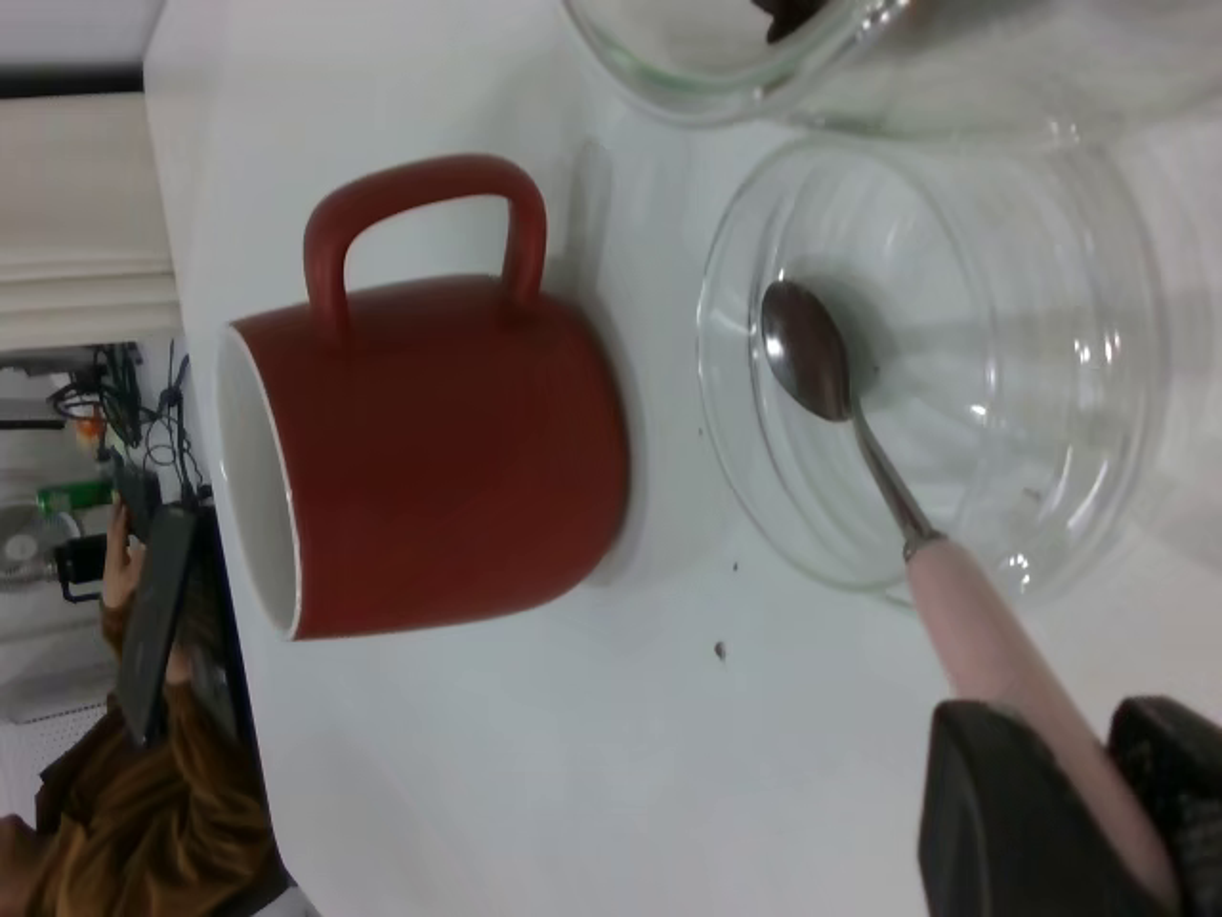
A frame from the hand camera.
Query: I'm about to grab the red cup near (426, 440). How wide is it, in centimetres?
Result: 10.6cm
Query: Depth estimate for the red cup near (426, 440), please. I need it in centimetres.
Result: 26.9cm
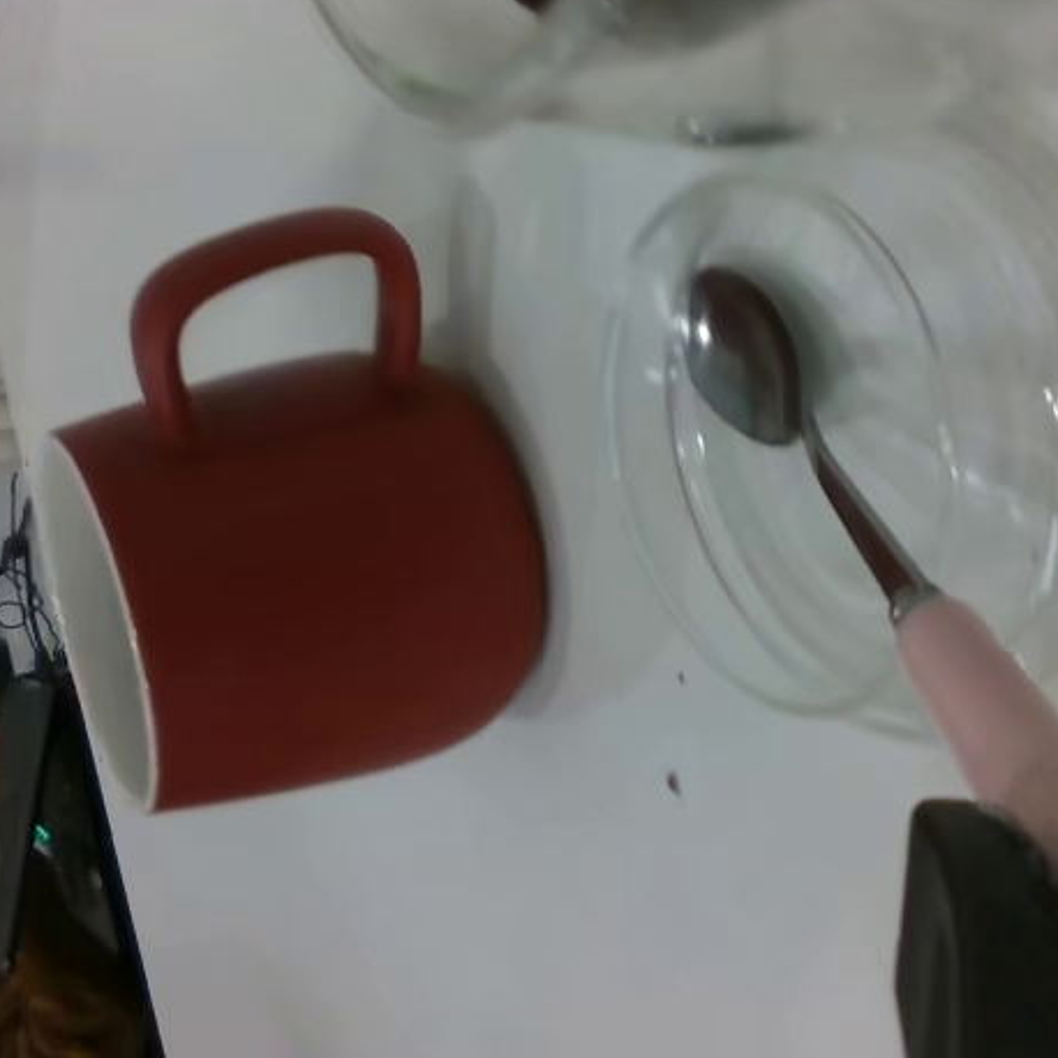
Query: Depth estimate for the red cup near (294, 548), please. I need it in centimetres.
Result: 26.8cm
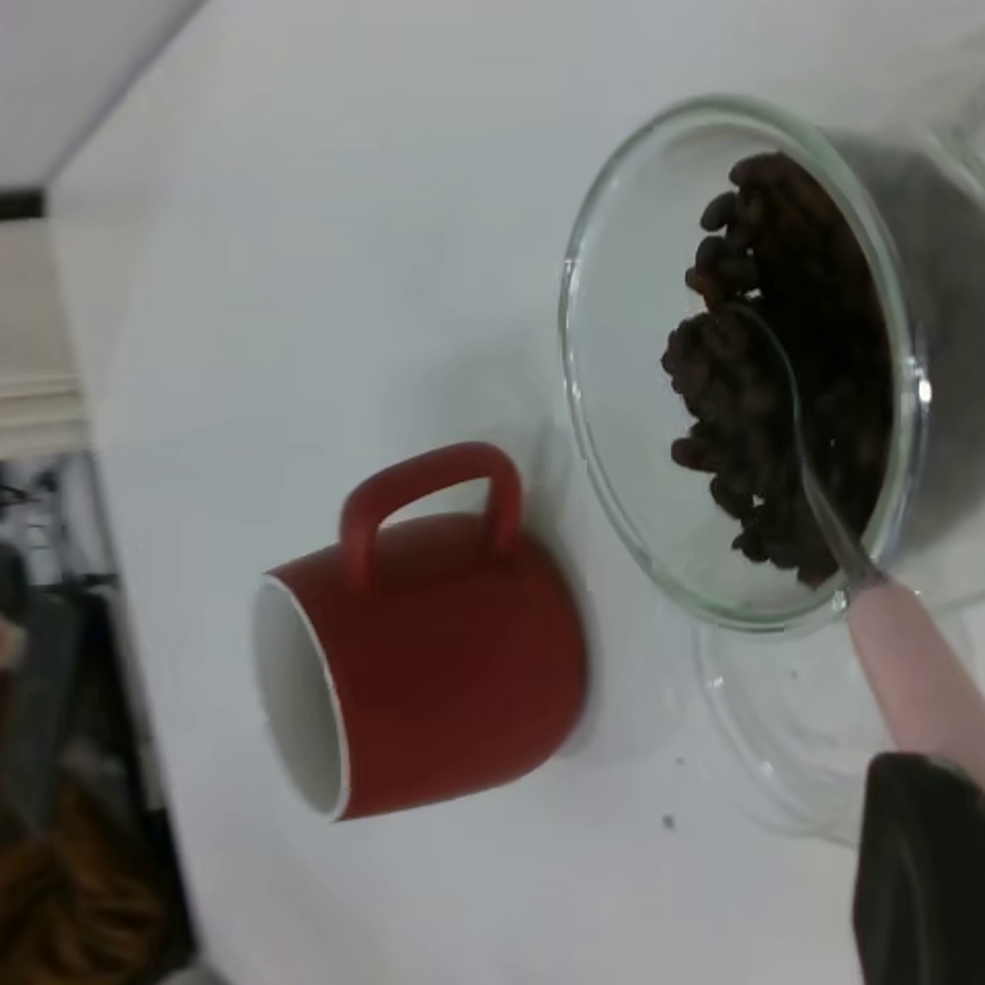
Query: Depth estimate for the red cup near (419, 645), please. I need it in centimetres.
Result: 36.8cm
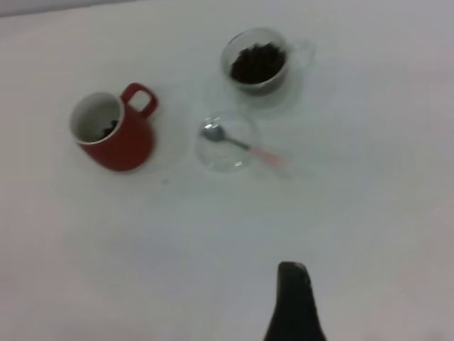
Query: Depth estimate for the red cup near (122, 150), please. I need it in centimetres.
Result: 55.9cm
